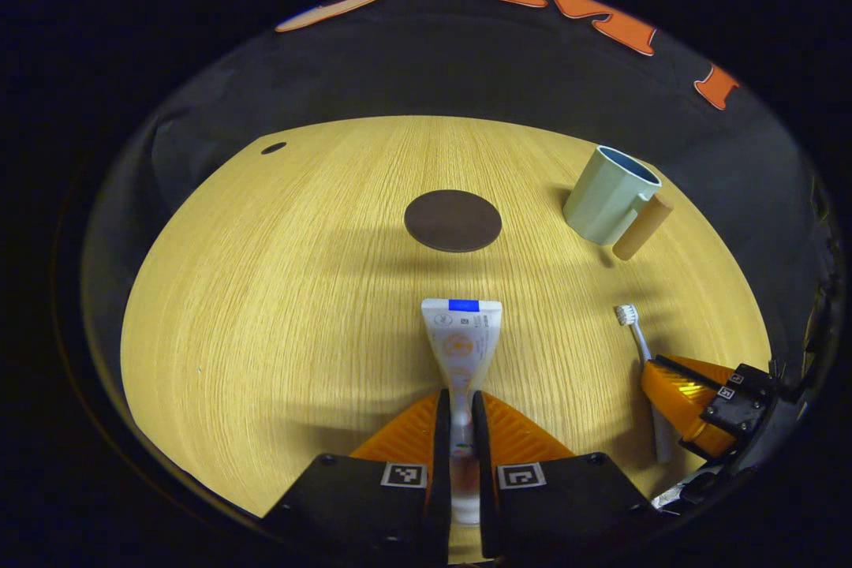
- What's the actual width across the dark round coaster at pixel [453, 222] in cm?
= 9.7
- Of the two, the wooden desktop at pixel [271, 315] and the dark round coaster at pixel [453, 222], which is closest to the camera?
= wooden desktop
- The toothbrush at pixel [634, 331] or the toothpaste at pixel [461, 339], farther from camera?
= toothbrush
